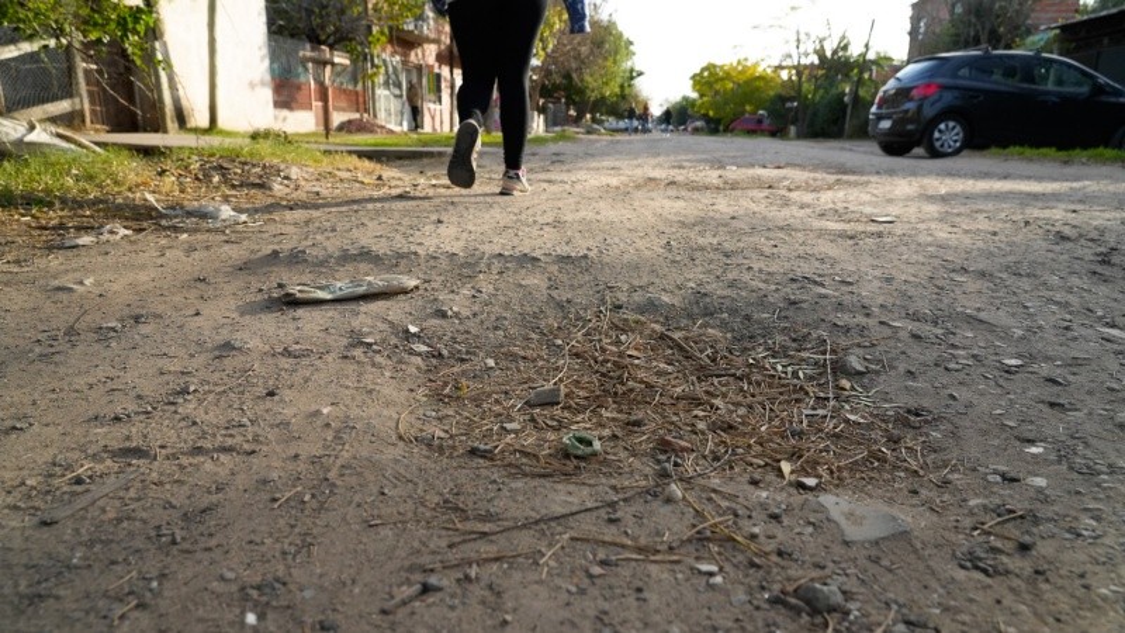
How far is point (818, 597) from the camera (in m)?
1.047
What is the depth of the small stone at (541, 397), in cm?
168.4
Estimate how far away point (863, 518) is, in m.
1.254
